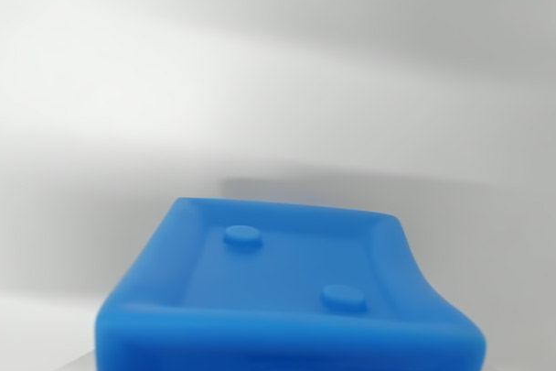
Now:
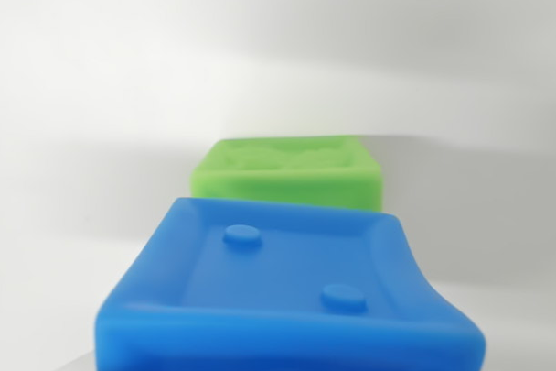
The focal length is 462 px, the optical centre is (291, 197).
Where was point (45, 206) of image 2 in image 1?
out of view
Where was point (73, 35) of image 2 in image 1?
out of view
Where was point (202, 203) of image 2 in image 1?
moved
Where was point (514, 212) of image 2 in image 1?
out of view
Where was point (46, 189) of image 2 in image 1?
out of view
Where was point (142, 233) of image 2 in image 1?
out of view
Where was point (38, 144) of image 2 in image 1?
out of view
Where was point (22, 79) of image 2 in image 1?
out of view
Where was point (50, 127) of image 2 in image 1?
out of view
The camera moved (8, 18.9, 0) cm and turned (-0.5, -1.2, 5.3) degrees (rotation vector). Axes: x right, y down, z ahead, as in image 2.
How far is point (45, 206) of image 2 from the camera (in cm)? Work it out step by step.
In image 1: out of view, so can't triangulate
Depth ≈ 18.4 cm
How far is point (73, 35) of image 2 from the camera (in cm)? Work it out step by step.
In image 1: out of view, so can't triangulate
Depth ≈ 16.5 cm
